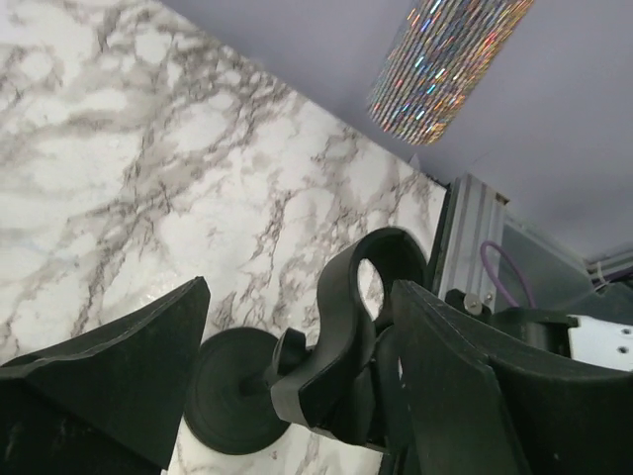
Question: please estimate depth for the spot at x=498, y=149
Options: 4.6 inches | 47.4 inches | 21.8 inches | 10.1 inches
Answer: 21.8 inches

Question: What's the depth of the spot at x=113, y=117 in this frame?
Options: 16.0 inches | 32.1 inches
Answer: 16.0 inches

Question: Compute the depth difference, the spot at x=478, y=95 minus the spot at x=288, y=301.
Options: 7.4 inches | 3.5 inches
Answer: 3.5 inches

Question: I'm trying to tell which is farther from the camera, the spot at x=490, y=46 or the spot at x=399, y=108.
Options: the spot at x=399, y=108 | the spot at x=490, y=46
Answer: the spot at x=399, y=108

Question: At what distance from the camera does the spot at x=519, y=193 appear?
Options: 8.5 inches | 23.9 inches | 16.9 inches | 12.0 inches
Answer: 23.9 inches

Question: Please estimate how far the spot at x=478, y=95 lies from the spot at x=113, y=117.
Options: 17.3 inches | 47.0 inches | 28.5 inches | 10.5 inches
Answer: 17.3 inches

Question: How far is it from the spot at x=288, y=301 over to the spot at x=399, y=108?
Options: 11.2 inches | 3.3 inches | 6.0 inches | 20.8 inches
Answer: 11.2 inches

